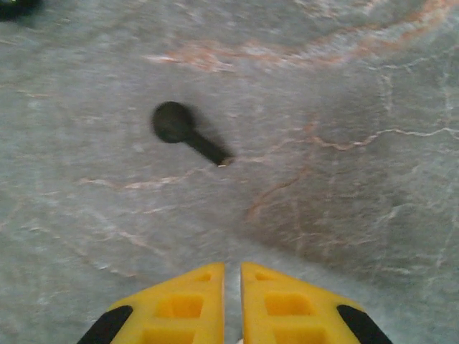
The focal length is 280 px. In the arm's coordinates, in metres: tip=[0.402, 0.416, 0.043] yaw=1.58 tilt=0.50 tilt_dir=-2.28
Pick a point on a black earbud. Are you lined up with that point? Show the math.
Black earbud: at (188, 132)
Going straight down, the gripper lands at: (250, 254)
Gap right in the image: about -0.021 m
Gap up in the image: about 0.047 m
Image right, in the arm's axes = (cos(yaw), sin(yaw)) = (cos(1.58), sin(1.58)) = (-0.009, 1.000)
Image up, in the arm's axes = (-sin(yaw), cos(yaw)) = (-1.000, -0.009)
Move = gap right * image right + gap up * image up = -0.021 * (-0.009, 1.000) + 0.047 * (-1.000, -0.009) = (-0.047, -0.021) m
New position = tip + move = (0.402, 0.416) + (-0.047, -0.021) = (0.355, 0.395) m
Distance to move = sqrt((-0.047)^2 + (-0.021)^2) = 0.051 m
Lined up (within 0.02 m)? 0.051 >= 0.02, so no
